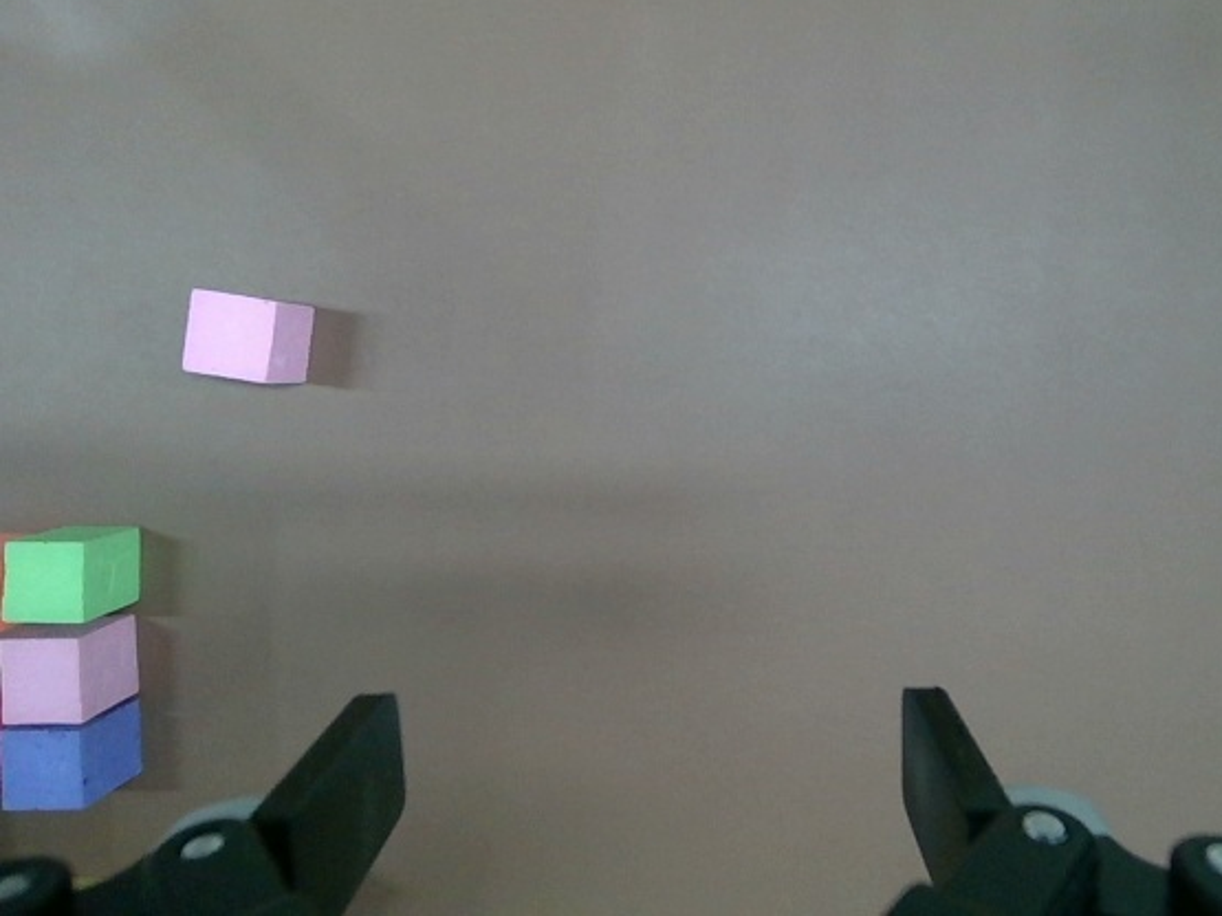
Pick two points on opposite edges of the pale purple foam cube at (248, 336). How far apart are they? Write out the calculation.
True size ≈ 6.0 cm
Opposite edges: (242, 380), (255, 298)
Size in the image = √((255 − 242)² + (380 − 298)²) = 83 px
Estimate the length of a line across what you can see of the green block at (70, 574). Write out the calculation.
True size ≈ 7.1 cm
Opposite edges: (70, 527), (70, 622)
Size in the image = 622 − 527 = 95 px
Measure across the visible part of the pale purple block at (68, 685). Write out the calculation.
True size ≈ 7.0 cm
Opposite edges: (67, 625), (70, 722)
Size in the image = √((70 − 67)² + (722 − 625)²) = 97 px
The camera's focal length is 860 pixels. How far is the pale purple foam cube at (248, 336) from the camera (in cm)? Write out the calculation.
Distance from the camera = focal length × true size ÷ size in the image = 860 × 6.0 ÷ 83 = 62.2 cm
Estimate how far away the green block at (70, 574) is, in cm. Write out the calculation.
Distance from the camera = focal length × true size ÷ size in the image = 860 × 7.1 ÷ 95 = 64.3 cm
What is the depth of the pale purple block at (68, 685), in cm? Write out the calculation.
Distance from the camera = focal length × true size ÷ size in the image = 860 × 7.0 ÷ 97 = 62.1 cm
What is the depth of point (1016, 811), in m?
0.11
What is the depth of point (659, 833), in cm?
66.0
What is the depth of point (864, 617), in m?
0.65
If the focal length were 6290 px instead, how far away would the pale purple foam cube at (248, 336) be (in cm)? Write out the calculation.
Distance from the camera = focal length × true size ÷ size in the image = 6290 × 6.0 ÷ 83 = 454.7 cm
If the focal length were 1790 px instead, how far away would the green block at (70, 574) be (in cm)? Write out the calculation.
Distance from the camera = focal length × true size ÷ size in the image = 1790 × 7.1 ÷ 95 = 133.8 cm
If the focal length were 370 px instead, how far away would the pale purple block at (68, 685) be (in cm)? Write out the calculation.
Distance from the camera = focal length × true size ÷ size in the image = 370 × 7.0 ÷ 97 = 26.7 cm
